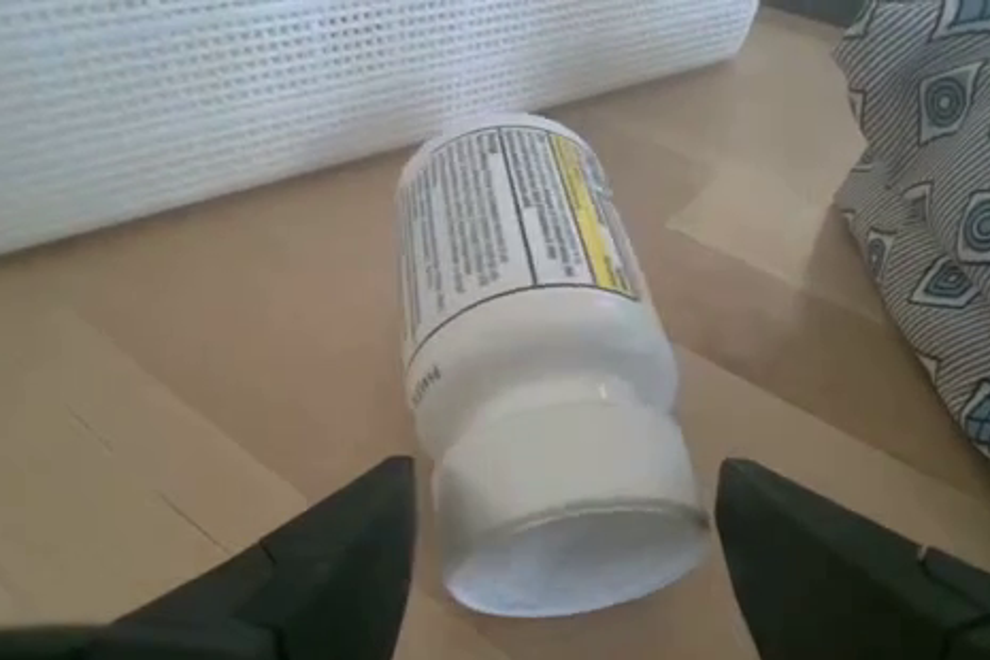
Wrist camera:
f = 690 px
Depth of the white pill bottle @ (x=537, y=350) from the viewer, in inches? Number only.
4.2
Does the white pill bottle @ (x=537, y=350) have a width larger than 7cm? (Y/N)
N
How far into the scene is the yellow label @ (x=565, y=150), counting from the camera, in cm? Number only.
14.0
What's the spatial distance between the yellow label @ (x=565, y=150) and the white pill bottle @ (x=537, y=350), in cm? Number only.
5.5
